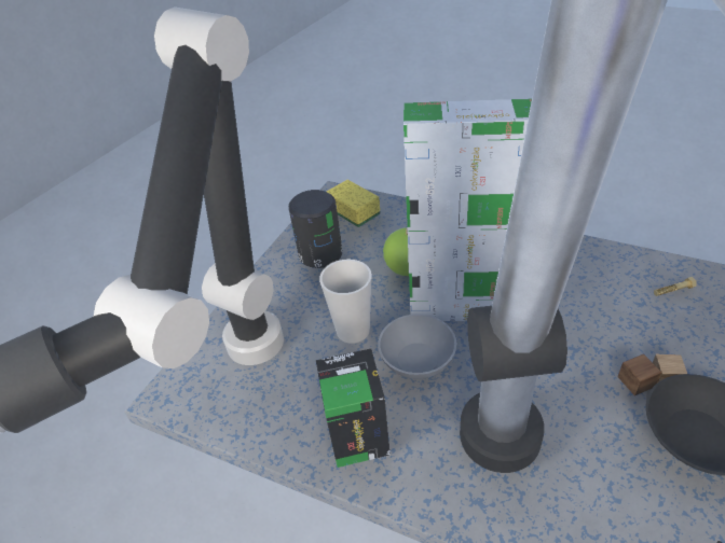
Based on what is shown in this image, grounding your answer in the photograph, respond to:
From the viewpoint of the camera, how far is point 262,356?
0.796 metres

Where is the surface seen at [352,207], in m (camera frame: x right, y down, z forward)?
(-0.017, -0.112, 0.998)

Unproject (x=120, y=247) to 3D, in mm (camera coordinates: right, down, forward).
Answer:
(-1054, -106, 2558)

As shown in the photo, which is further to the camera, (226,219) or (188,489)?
(188,489)

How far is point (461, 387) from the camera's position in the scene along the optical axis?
29.49 inches

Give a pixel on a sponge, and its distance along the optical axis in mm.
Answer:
(355, 203), 1006 mm

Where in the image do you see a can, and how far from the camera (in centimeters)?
[316, 227], 88.4 centimeters

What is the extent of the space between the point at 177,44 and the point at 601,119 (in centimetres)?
42.1

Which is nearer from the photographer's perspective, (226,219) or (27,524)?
(226,219)

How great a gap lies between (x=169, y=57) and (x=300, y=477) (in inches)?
18.91

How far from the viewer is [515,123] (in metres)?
0.614

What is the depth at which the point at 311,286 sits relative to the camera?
0.916 metres

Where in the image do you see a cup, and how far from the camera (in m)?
(349, 305), 0.757 m

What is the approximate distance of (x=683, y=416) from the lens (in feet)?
2.242

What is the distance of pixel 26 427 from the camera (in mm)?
450

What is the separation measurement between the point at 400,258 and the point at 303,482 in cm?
35.4

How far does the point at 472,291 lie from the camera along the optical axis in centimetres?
79.1

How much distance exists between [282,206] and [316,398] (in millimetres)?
2014

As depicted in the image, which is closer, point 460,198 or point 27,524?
point 460,198

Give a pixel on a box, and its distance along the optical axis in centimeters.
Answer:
[354,407], 60.7 centimeters

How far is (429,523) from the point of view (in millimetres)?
623
